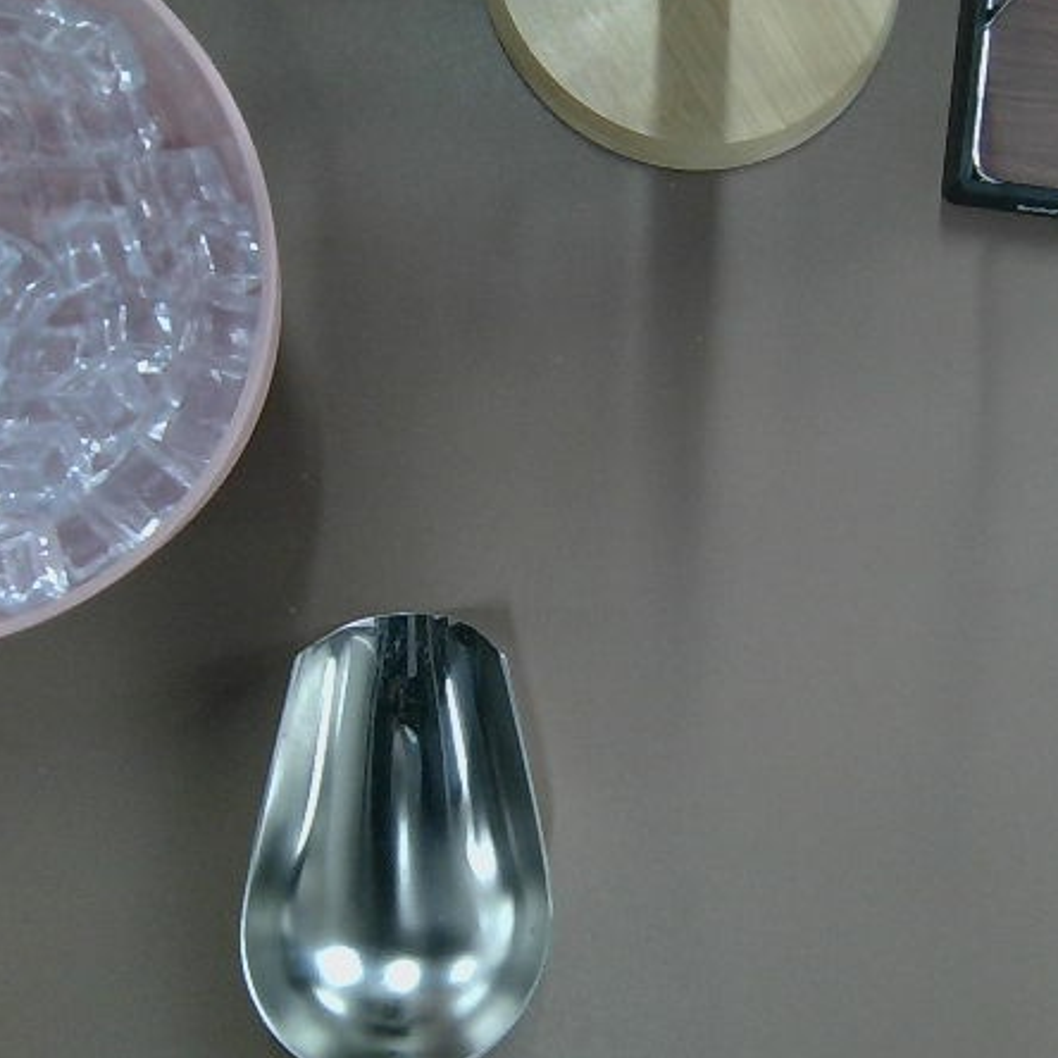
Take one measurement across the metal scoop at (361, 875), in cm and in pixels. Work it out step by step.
Actual span ≈ 9.4 cm
Edge pixels: (249, 875), (546, 875)
Span in pixels = 546 − 249 = 297 px
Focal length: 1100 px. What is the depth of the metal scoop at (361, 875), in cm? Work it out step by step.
Distance from the camera = focal length × actual span ÷ span in pixels = 1100 × 9.4 ÷ 297 = 34.8 cm
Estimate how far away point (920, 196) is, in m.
0.403
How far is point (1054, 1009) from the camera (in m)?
0.412
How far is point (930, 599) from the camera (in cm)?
40.5
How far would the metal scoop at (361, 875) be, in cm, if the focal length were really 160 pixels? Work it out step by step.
Distance from the camera = focal length × actual span ÷ span in pixels = 160 × 9.4 ÷ 297 = 5.1 cm
